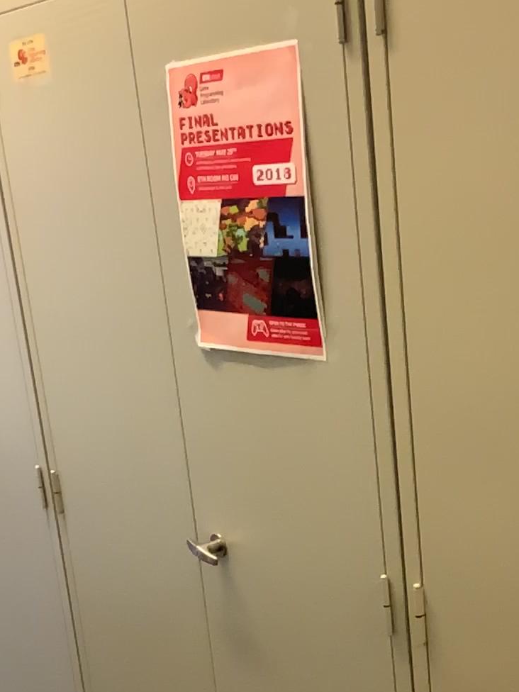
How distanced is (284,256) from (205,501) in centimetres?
50

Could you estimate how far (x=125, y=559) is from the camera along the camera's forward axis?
7.05 feet

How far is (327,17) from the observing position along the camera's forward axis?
1448 mm

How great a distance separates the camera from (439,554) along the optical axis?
1475 mm

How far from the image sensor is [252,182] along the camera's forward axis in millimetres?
1621

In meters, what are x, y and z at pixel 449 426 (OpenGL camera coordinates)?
(0.24, -0.10, -1.42)

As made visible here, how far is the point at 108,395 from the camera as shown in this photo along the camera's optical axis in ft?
6.80

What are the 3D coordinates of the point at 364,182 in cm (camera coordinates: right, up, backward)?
(13, 21, -146)

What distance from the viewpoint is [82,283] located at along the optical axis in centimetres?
206

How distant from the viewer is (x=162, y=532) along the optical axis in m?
2.02

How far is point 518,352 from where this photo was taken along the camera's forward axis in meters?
1.31

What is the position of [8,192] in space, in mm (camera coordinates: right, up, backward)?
(-481, 291, -2226)

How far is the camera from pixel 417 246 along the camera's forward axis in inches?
55.1
